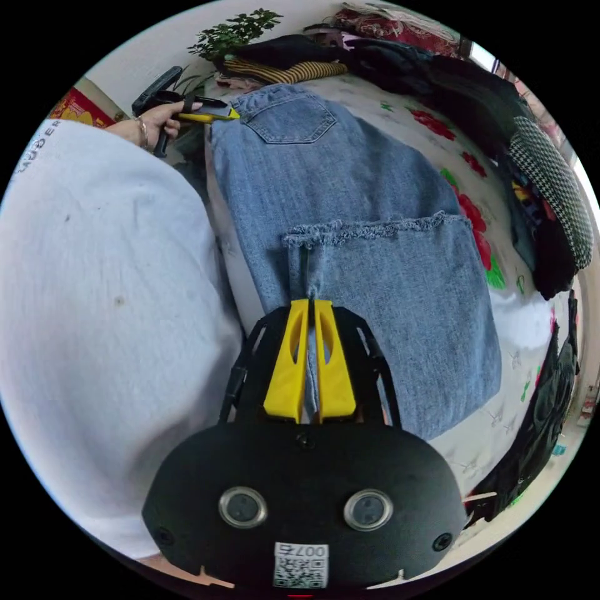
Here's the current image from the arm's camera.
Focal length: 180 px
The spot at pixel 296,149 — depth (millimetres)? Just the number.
228
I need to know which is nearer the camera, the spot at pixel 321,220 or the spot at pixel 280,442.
spot at pixel 280,442
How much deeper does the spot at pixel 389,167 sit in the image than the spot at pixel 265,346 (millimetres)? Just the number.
126
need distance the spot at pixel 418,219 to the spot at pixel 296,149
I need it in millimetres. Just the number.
228
